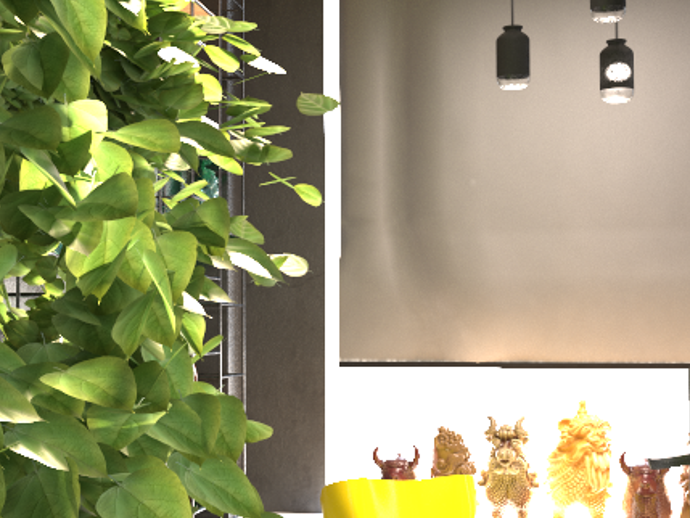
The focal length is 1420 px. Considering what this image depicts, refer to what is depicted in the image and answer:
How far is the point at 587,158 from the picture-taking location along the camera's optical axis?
710 cm

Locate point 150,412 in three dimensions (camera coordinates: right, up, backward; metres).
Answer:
(-0.15, -0.12, -1.09)

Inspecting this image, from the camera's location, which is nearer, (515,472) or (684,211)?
(515,472)

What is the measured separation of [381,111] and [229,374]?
5.04 ft

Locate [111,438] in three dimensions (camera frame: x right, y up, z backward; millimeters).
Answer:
(-188, -145, -1137)

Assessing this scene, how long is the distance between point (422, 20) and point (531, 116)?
2.39ft

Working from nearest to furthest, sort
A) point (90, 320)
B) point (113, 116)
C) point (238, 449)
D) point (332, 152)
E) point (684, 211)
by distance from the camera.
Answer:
point (90, 320), point (238, 449), point (113, 116), point (684, 211), point (332, 152)

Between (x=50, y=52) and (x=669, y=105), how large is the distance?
6162mm

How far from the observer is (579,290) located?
7061 millimetres

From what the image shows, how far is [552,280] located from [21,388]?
20.4ft

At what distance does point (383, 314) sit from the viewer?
720cm

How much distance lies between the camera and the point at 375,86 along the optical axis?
7.27m

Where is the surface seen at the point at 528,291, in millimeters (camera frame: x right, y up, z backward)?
(884, -161, -7091)

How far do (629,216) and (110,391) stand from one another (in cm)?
625

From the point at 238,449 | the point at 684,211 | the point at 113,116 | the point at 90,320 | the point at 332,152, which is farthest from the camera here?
the point at 332,152

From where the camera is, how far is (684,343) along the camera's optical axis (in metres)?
6.99

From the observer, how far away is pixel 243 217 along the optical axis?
1.54 meters

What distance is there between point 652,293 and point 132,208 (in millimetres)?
6205

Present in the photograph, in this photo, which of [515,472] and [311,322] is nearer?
[515,472]

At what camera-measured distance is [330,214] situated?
744 cm

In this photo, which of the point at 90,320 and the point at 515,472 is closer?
the point at 90,320

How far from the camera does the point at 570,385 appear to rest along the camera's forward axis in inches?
289

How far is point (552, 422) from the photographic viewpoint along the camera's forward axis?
733 centimetres
